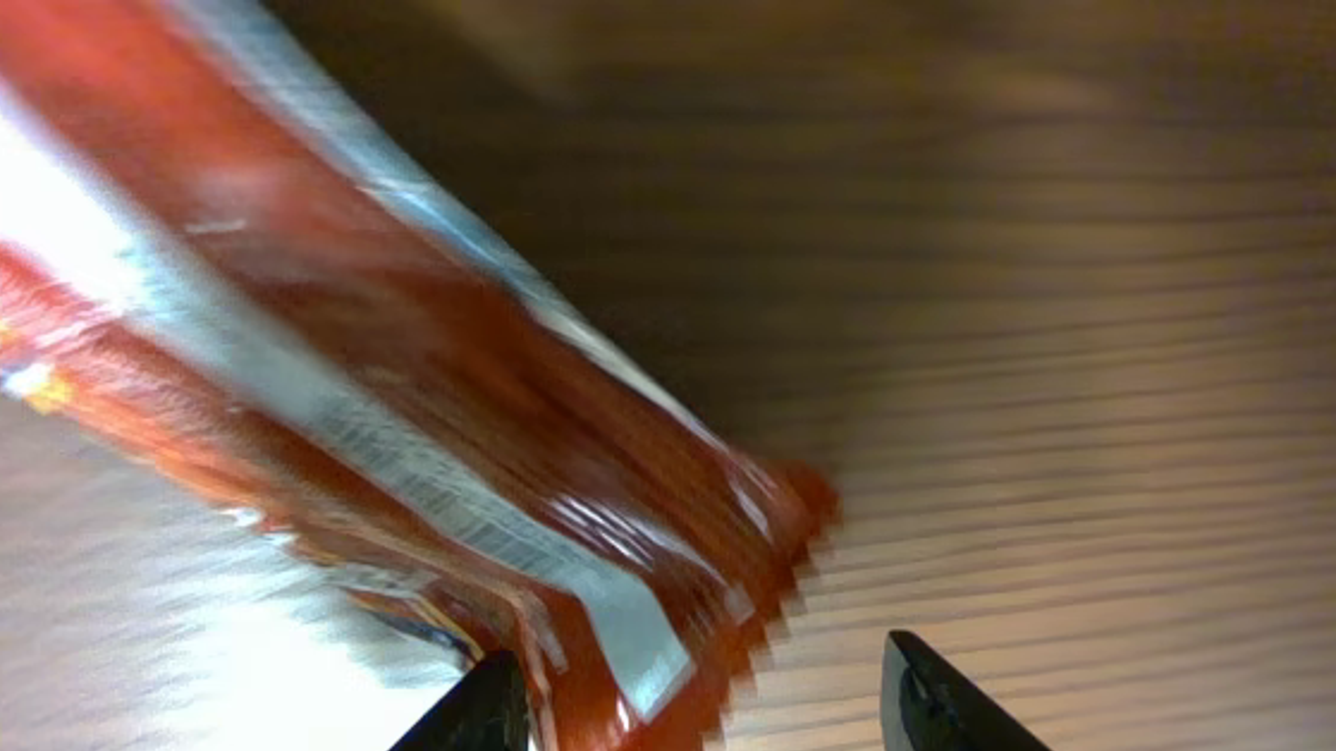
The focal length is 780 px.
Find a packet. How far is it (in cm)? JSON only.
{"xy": [216, 283], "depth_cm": 8.4}
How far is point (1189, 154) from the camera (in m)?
0.113
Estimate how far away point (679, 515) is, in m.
0.104
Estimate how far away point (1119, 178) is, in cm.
11.1
